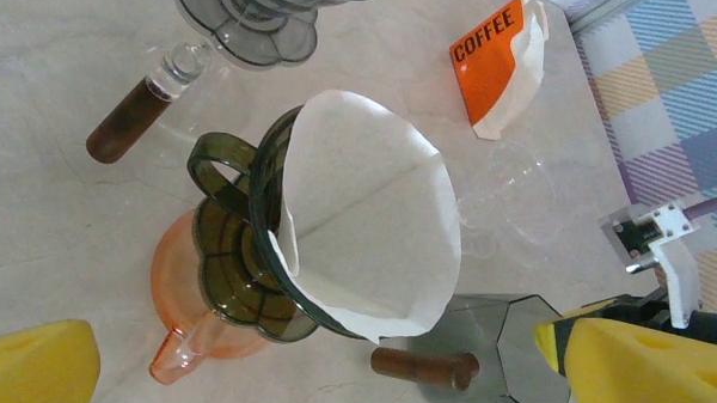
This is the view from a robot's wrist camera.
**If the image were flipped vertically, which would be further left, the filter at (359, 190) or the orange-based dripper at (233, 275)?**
the orange-based dripper

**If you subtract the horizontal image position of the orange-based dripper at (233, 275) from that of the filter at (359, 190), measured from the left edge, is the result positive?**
yes

